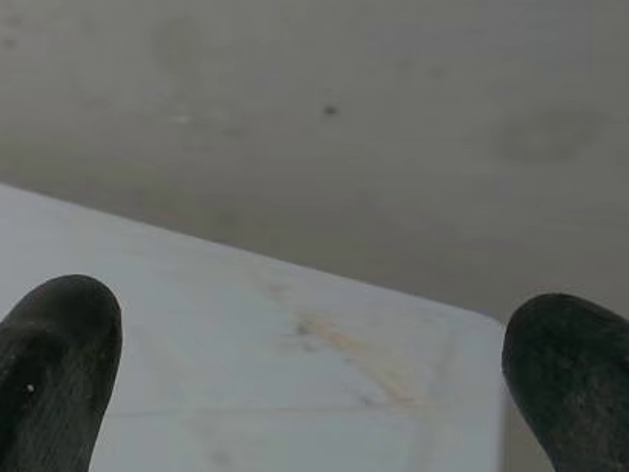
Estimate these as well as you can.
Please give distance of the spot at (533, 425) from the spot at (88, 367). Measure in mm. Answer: 67 mm
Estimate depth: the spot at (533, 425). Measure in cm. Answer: 9.6 cm
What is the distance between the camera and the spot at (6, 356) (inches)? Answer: 2.7 in
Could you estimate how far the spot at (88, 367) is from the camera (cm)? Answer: 8.3 cm
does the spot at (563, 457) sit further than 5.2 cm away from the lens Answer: Yep
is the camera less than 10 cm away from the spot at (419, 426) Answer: Nope
